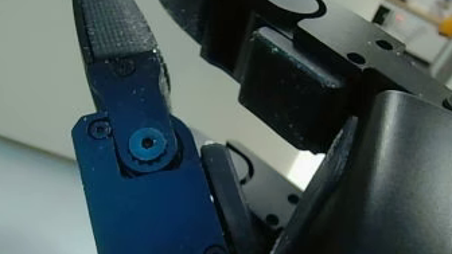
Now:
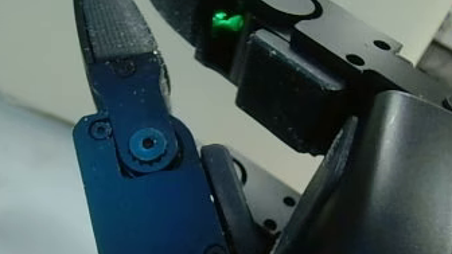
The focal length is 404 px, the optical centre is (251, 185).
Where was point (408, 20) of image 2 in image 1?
hidden
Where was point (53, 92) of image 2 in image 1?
out of view
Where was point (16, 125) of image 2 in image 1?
out of view
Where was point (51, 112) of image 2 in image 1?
out of view
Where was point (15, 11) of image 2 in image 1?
out of view
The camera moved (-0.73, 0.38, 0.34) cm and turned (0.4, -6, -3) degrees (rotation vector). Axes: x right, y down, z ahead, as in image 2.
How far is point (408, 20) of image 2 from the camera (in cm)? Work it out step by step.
Same point in image 1: hidden, so can't triangulate
Estimated depth ≈ 16.9 cm
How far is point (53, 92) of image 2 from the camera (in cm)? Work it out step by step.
Same point in image 1: out of view, so can't triangulate
Estimated depth ≈ 20.1 cm
